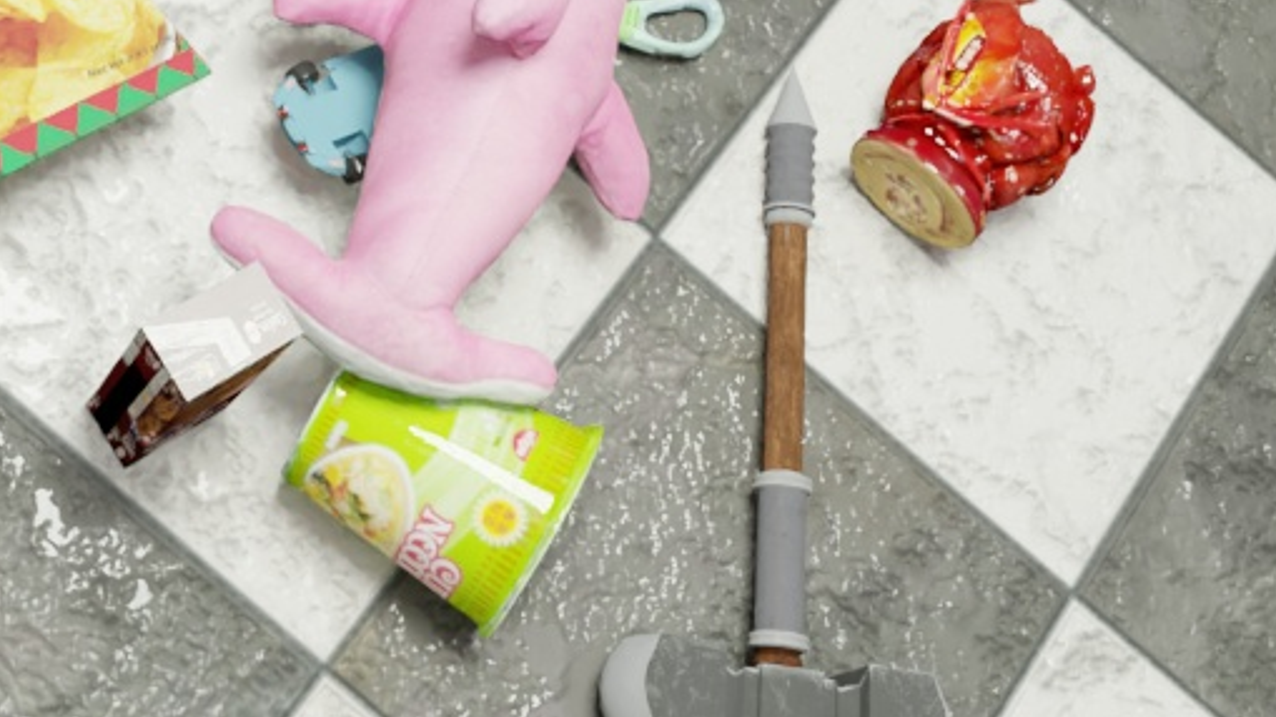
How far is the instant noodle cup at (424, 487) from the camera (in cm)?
94.4
